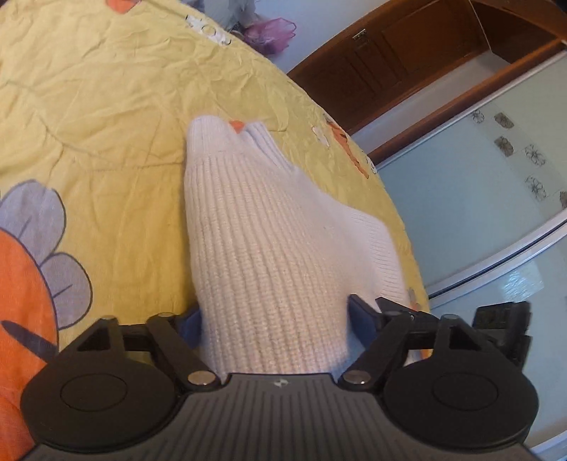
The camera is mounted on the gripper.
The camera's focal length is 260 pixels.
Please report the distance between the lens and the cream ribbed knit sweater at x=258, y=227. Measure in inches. Approximately 5 in
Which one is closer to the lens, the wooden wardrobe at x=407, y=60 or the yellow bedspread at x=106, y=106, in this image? The yellow bedspread
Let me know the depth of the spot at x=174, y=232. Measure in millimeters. Approximately 155 mm
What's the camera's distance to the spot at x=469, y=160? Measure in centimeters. Approximately 99 cm
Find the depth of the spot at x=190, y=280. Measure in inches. Approximately 6 in
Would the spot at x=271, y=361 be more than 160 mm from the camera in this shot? No
